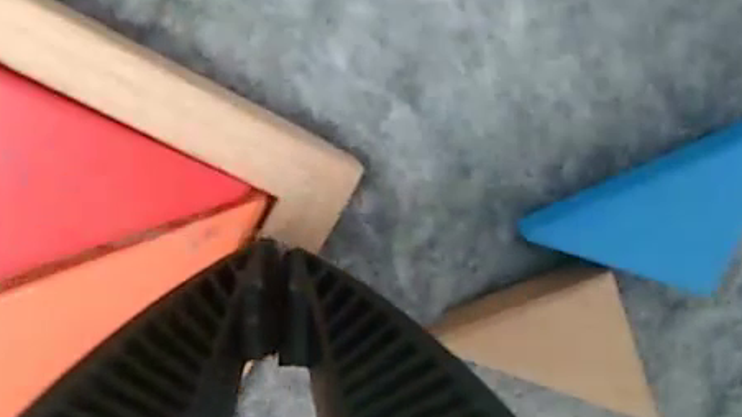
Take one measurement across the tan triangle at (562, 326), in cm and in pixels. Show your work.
True size ≈ 2.3 cm
Edges: (541, 386), (583, 268)
Size in the image = √((583 - 541)² + (386 - 268)²) = 125 px
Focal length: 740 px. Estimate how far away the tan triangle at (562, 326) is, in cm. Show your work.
Depth = focal length · true size / size in the image = 740 · 2.3 / 125 = 13.6 cm
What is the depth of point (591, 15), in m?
0.122
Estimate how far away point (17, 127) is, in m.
0.113
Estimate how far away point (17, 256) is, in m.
0.120
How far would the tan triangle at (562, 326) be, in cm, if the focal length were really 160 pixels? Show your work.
Depth = focal length · true size / size in the image = 160 · 2.3 / 125 = 2.9 cm
